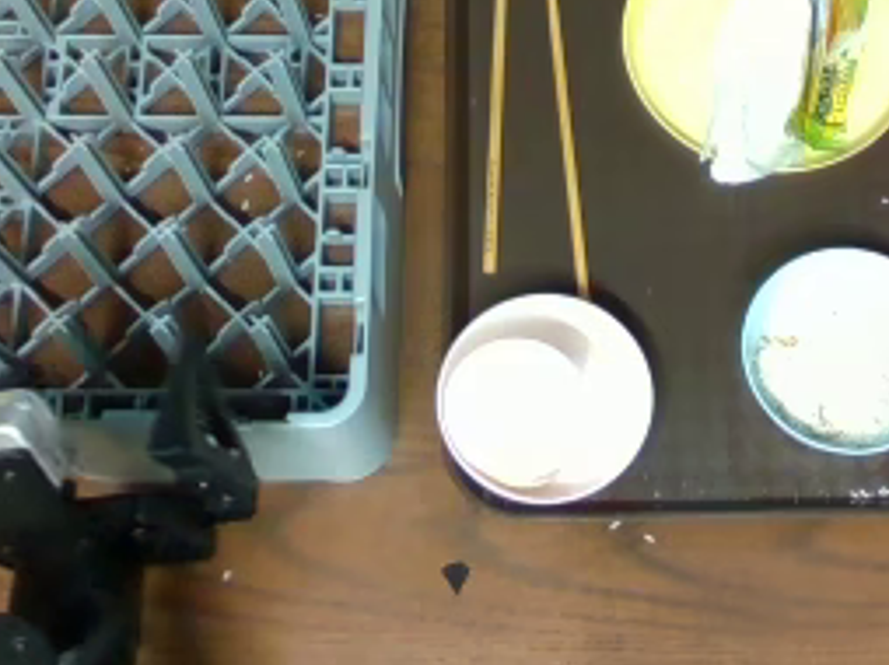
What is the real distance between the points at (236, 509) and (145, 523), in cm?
5.5
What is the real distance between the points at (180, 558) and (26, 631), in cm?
13.1
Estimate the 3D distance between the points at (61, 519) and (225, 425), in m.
0.086
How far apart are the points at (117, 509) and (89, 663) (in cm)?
6.5
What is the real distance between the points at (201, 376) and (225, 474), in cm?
4.9
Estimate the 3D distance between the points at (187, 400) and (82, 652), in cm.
11.4
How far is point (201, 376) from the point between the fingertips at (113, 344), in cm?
5.9
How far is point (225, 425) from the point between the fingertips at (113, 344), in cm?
7.1
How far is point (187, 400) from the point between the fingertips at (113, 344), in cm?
7.6
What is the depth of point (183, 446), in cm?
67.9
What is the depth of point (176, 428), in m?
0.688
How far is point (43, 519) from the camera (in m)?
0.686
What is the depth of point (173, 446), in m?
0.681
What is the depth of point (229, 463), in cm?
72.7
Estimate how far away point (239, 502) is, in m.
0.715
